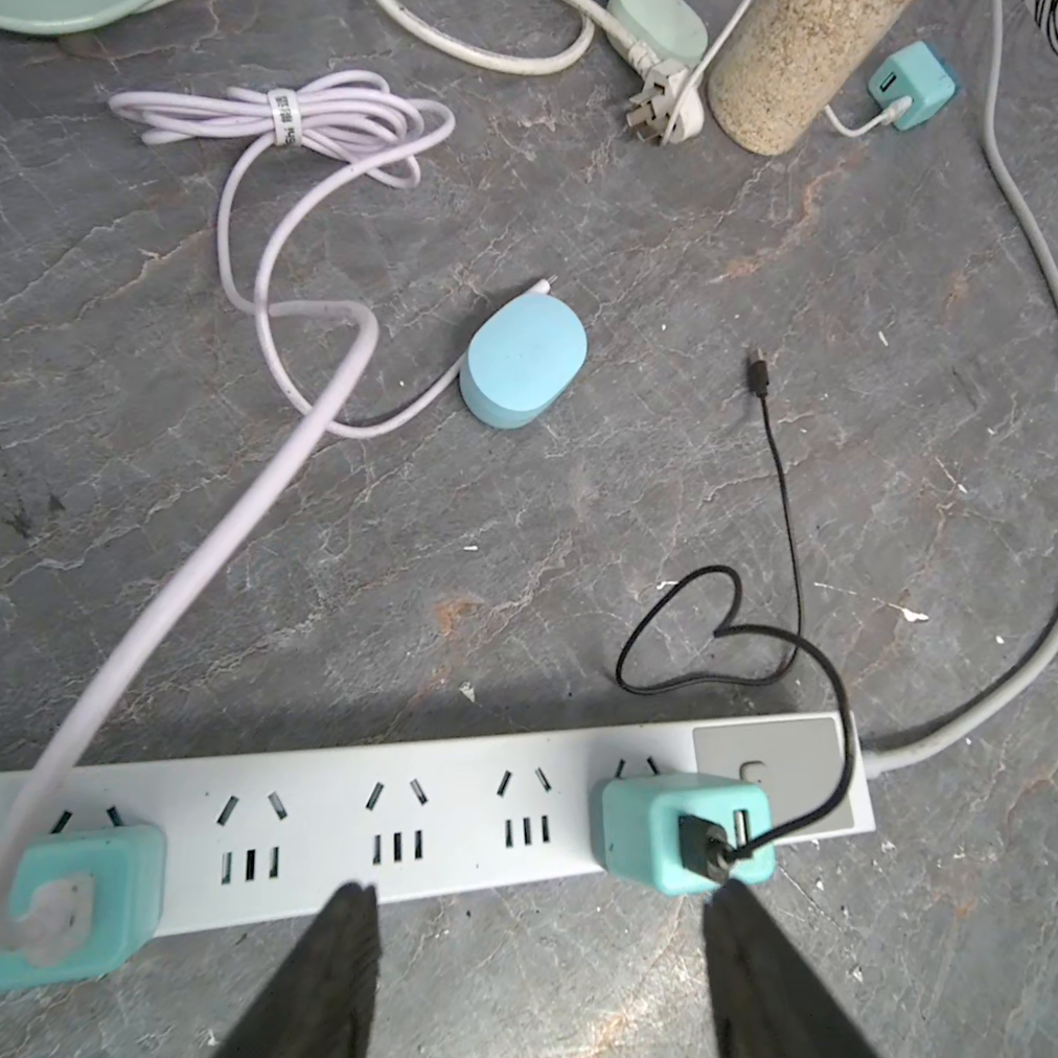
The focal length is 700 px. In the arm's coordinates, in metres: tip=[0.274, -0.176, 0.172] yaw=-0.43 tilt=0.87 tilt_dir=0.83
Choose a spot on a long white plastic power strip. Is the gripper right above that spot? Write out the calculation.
Long white plastic power strip: pixel (322, 796)
Where the gripper would land: (390, 830)
Error right in the image ~ -0.022 m
Error up in the image ~ 0.010 m
Image right, in the arm's axes = (cos(yaw), sin(yaw)) = (cos(-0.43), sin(-0.43)) = (0.909, -0.417)
Image up, in the arm's axes = (-sin(yaw), cos(yaw)) = (0.417, 0.909)
Move = error right * image right + error up * image up = -0.022 * (0.909, -0.417) + 0.010 * (0.417, 0.909) = (-0.016, 0.018) m
Target = tip + move = (0.274, -0.176) + (-0.016, 0.018) = (0.258, -0.158) m
Length of the move = sqrt((-0.016)**2 + 0.018**2) = 0.024 m
Lined up (within 0.02 m)? 0.024 >= 0.02, so no
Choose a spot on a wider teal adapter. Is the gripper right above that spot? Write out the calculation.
Wider teal adapter: pixel (130, 890)
Where the gripper would land: (390, 830)
Error right in the image ~ -0.064 m
Error up in the image ~ -0.007 m
Image right, in the arm's axes = (cos(yaw), sin(yaw)) = (cos(-0.43), sin(-0.43)) = (0.909, -0.417)
Image up, in the arm's axes = (-sin(yaw), cos(yaw)) = (0.417, 0.909)
Move = error right * image right + error up * image up = -0.064 * (0.909, -0.417) + (-0.007) * (0.417, 0.909) = (-0.061, 0.020) m
Target = tip + move = (0.274, -0.176) + (-0.061, 0.020) = (0.213, -0.156) m
Length of the move = sqrt((-0.061)**2 + 0.020**2) = 0.064 m
Lined up (within 0.02 m)? 0.064 >= 0.02, so no
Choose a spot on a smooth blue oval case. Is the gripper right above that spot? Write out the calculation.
Smooth blue oval case: pixel (525, 366)
Where the gripper would land: (390, 830)
Error right in the image ~ 0.044 m
Error up in the image ~ 0.163 m
Image right, in the arm's axes = (cos(yaw), sin(yaw)) = (cos(-0.43), sin(-0.43)) = (0.909, -0.417)
Image up, in the arm's axes = (-sin(yaw), cos(yaw)) = (0.417, 0.909)
Move = error right * image right + error up * image up = 0.044 * (0.909, -0.417) + 0.163 * (0.417, 0.909) = (0.108, 0.130) m
Target = tip + move = (0.274, -0.176) + (0.108, 0.130) = (0.382, -0.046) m
Length of the move = sqrt(0.108**2 + 0.130**2) = 0.169 m
Lined up (within 0.02 m)? 0.169 >= 0.02, so no
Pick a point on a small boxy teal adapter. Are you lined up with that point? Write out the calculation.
Small boxy teal adapter: pixel (648, 830)
Where the gripper would land: (390, 830)
Error right in the image ~ 0.066 m
Error up in the image ~ 0.000 m
Image right, in the arm's axes = (cos(yaw), sin(yaw)) = (cos(-0.43), sin(-0.43)) = (0.909, -0.417)
Image up, in the arm's axes = (-sin(yaw), cos(yaw)) = (0.417, 0.909)
Move = error right * image right + error up * image up = 0.066 * (0.909, -0.417) + 0.000 * (0.417, 0.909) = (0.060, -0.028) m
Target = tip + move = (0.274, -0.176) + (0.060, -0.028) = (0.334, -0.204) m
Length of the move = sqrt(0.060**2 + (-0.028)**2) = 0.066 m
Lined up (within 0.02 m)? 0.066 >= 0.02, so no
